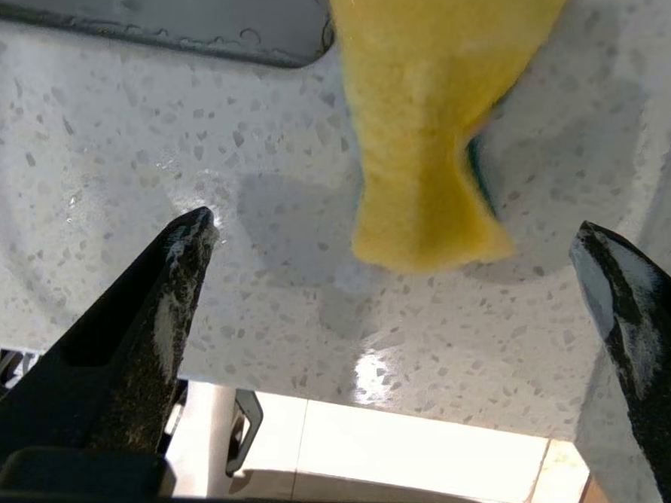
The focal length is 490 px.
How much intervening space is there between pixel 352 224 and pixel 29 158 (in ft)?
0.323

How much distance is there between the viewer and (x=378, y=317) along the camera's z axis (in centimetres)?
15.7

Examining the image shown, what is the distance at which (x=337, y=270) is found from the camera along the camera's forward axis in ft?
0.502

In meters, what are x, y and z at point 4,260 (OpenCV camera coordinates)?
(-0.105, 0.003, 0.156)

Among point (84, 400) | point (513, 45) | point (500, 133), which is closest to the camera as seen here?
point (84, 400)

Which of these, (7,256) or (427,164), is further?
(7,256)

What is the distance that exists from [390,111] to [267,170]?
4.3 cm

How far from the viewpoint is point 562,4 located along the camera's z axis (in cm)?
12.5

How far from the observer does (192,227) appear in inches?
4.46

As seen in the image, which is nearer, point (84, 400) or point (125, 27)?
point (84, 400)

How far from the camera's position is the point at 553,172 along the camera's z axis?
143 millimetres

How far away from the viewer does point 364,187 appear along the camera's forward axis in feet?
0.442

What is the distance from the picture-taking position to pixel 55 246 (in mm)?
154

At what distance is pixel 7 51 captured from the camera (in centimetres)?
13.9

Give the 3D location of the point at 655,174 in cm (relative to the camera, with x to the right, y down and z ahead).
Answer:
(9.7, -2.3, 14.2)

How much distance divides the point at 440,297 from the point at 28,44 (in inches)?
5.59

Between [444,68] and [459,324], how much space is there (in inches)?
3.19

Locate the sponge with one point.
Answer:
(429, 121)
